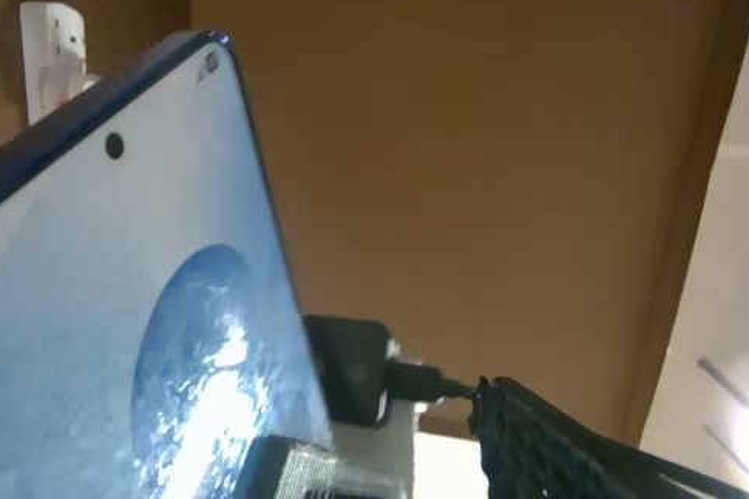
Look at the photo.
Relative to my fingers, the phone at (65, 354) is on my left.
